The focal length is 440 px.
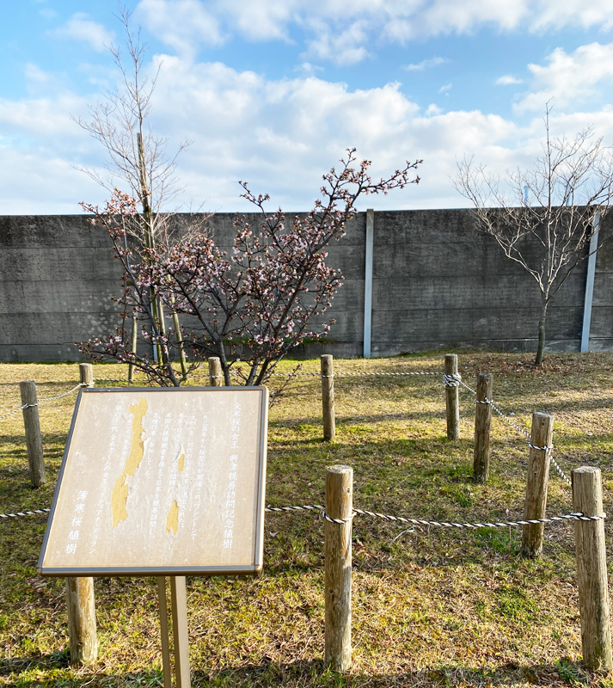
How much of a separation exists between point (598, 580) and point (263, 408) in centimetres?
195

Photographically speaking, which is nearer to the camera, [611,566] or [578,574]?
[578,574]

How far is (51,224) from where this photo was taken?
10289mm

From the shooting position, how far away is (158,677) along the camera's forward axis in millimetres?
2352

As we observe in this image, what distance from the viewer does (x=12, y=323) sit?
1061cm

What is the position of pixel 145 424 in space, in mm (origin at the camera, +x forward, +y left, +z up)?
(2102, 763, -382)

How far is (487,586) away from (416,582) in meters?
0.47

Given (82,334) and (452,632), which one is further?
(82,334)

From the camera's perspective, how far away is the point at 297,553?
3.40 meters

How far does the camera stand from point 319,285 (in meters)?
5.08

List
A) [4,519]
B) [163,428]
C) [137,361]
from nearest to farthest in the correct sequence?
[163,428], [4,519], [137,361]

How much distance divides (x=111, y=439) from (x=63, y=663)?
1441mm

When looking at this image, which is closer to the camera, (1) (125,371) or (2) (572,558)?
(2) (572,558)

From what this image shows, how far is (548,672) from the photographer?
2.33 m

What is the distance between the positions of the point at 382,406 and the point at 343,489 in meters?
4.95

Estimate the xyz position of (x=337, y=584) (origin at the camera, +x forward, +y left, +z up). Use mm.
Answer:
(2252, -157, -1223)

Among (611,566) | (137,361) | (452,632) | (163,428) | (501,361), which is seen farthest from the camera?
(501,361)

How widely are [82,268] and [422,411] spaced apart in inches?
332

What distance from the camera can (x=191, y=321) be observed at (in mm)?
10633

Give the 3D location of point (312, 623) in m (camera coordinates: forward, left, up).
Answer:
(2.73, -0.04, -1.72)

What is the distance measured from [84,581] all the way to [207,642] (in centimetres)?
80

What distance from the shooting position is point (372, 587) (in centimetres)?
303

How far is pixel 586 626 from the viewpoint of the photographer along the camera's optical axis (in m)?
2.31
